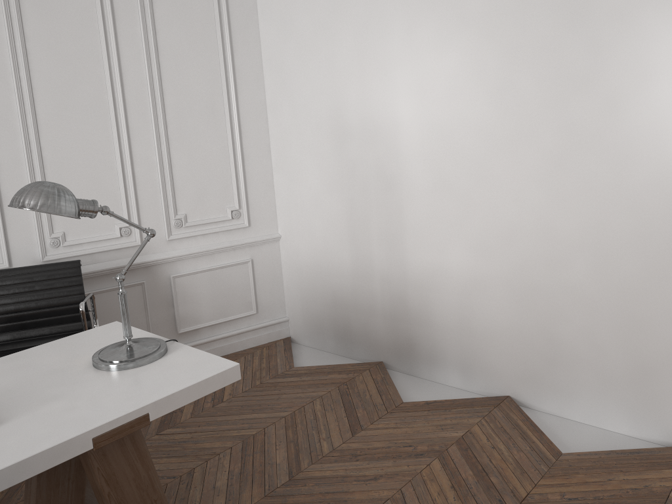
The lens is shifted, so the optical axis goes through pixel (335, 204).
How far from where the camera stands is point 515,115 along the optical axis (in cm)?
294

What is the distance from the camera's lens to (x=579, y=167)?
2766 millimetres

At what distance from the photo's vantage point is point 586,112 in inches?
107

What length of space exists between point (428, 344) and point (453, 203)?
35.7 inches

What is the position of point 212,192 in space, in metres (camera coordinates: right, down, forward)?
(-0.85, -0.09, 4.03)

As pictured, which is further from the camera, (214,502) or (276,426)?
(276,426)

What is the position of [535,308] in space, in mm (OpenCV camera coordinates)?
(1043, 542, 3028)

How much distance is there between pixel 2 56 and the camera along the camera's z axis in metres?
3.31

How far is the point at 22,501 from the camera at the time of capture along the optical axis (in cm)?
260

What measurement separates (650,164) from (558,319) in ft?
2.93

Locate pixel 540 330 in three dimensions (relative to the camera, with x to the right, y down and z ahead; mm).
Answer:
(1067, 655, 3028)

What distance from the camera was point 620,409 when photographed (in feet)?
9.23

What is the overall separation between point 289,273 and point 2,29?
7.81ft

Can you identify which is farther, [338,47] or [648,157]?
[338,47]

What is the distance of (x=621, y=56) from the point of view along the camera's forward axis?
2.57 m

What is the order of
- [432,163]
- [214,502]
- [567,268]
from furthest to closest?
1. [432,163]
2. [567,268]
3. [214,502]

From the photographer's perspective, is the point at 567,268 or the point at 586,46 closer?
the point at 586,46

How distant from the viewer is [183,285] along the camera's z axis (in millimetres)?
3950

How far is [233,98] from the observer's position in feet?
13.3

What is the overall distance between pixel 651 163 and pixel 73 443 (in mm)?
2472

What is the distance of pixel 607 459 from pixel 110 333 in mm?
2243

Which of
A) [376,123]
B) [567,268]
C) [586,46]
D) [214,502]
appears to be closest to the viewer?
[214,502]

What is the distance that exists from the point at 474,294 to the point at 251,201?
1748 millimetres
